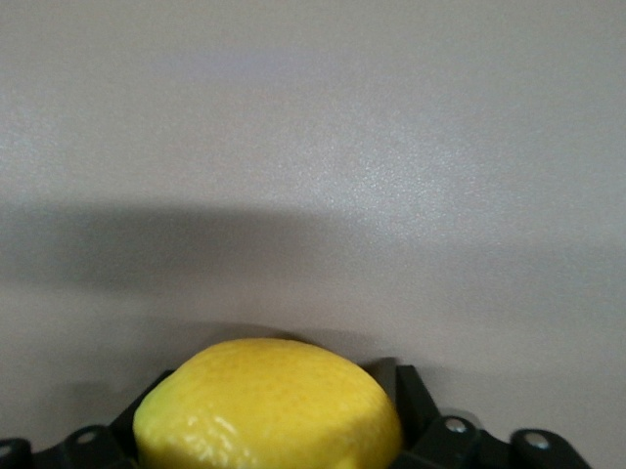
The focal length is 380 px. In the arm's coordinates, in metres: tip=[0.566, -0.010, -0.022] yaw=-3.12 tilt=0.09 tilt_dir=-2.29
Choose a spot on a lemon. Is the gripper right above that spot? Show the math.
Lemon: pixel (269, 406)
Where the gripper would land: (290, 373)
Gap right in the image ~ -0.006 m
Gap up in the image ~ 0.014 m (measured in the arm's xy plane; from this camera angle, the point appears below the landing spot)
Image right, in the arm's axes = (cos(yaw), sin(yaw)) = (cos(-3.12), sin(-3.12)) = (-1.000, -0.022)
Image up, in the arm's axes = (-sin(yaw), cos(yaw)) = (0.022, -1.000)
Move = gap right * image right + gap up * image up = -0.006 * (-1.000, -0.022) + 0.014 * (0.022, -1.000) = (0.006, -0.014) m
Goal = tip + move = (0.566, -0.010) + (0.006, -0.014) = (0.572, -0.024) m
Distance to move = sqrt(0.006**2 + (-0.014)**2) = 0.015 m
Lined up (within 0.02 m)? 0.015 < 0.02, so yes
